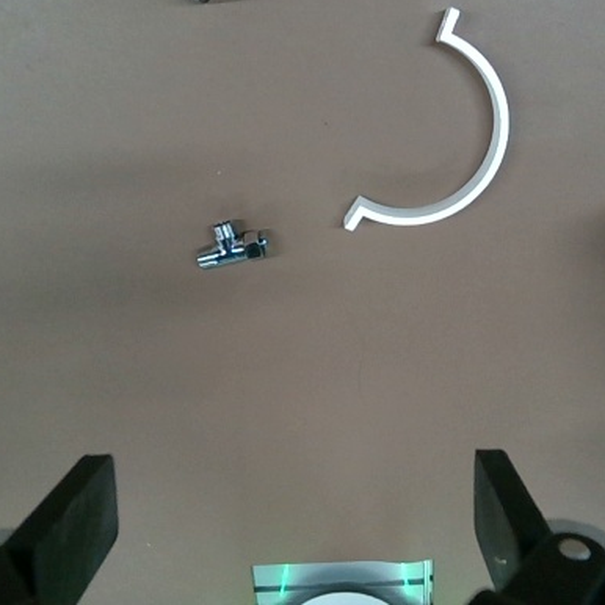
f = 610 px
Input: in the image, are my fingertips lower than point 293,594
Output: no
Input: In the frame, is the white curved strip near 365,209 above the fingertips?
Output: yes
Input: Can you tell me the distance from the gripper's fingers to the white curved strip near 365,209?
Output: approximately 35.8 centimeters
